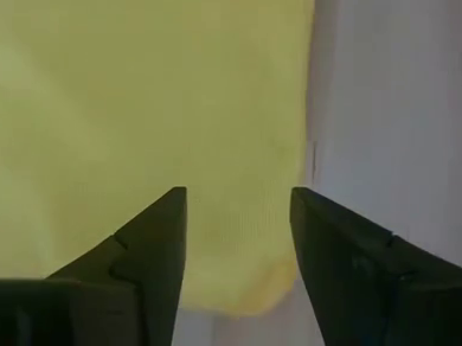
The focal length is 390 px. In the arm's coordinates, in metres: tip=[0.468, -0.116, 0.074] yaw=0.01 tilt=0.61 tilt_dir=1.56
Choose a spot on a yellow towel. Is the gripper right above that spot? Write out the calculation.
Yellow towel: pixel (65, 56)
Going straight down, the gripper lands at: (222, 215)
Error right in the picture ≈ -0.085 m
Error up in the picture ≈ 0.084 m
Picture right, in the arm's axes = (cos(yaw), sin(yaw)) = (cos(0.01), sin(0.01)) = (1.000, 0.010)
Picture up, in the arm's axes = (-sin(yaw), cos(yaw)) = (-0.010, 1.000)
Move = error right × picture right + error up × picture up = -0.085 × (1.000, 0.010) + 0.084 × (-0.010, 1.000) = (-0.086, 0.083) m
Goal = tip + move = (0.468, -0.116) + (-0.086, 0.083) = (0.382, -0.033) m
Distance to move = √((-0.086)² + 0.083²) = 0.120 m
Lined up (within 0.02 m)? 0.120 ≥ 0.02, so no
